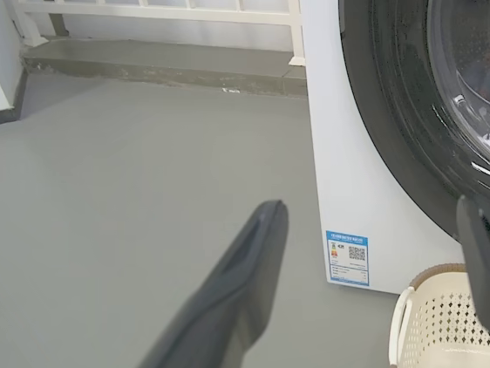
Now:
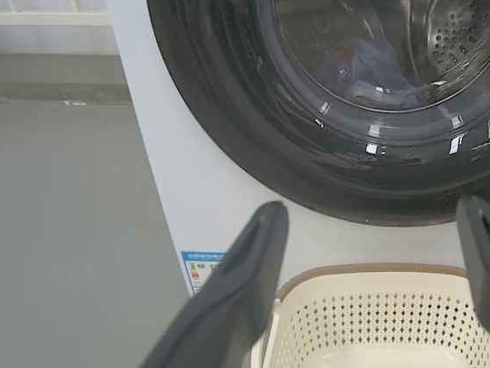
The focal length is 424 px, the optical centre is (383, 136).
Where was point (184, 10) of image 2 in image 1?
[364, 15]
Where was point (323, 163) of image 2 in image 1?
[468, 164]
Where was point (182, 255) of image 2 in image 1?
[326, 234]
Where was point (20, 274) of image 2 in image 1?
[186, 231]
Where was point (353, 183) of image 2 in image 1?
out of view
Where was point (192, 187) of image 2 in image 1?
[343, 173]
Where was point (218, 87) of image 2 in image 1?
[383, 86]
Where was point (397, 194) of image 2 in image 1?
out of view
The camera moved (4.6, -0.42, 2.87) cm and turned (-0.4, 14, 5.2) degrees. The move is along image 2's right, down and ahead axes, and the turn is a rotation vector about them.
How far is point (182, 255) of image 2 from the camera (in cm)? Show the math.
Same point in image 1: (326, 234)
Lens distortion: small
Without the rotation = (326, 234) rotated by (0.4, -14, -5.2) degrees = (225, 247)
Disparity in x = 225 - 182 = 43 px
Pixels from centre = 225 - 383 = -158 px
Depth = (focal length * move right - pixels from centre * move ahead) / disparity = (424 * 4.6 - (-158) * 2.87) / 43 = (1950.4 - (-453.46)) / 43 = 2403.86 / 43 = 55.9 cm
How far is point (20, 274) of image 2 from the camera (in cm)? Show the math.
Same point in image 1: (186, 231)
Lens distortion: too large to triangulate
Depth ~ 66.6 cm
